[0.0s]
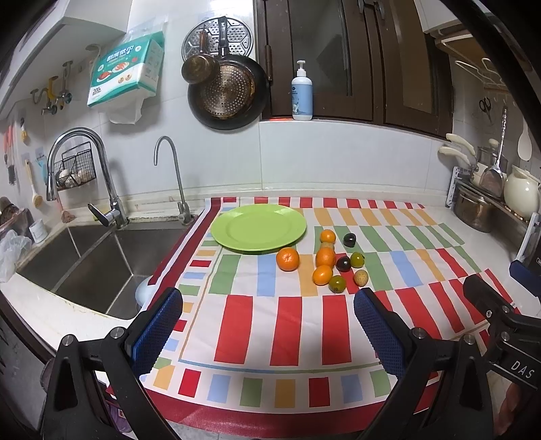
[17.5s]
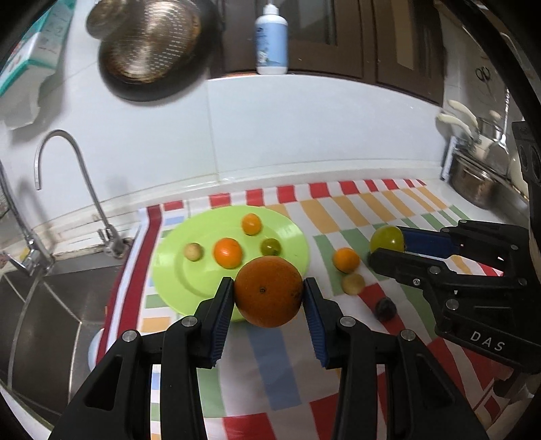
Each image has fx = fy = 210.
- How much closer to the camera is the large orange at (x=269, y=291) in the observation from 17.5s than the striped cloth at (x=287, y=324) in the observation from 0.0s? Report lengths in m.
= 0.157
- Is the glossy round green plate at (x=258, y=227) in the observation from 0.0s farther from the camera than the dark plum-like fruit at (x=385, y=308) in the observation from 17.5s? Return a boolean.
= True
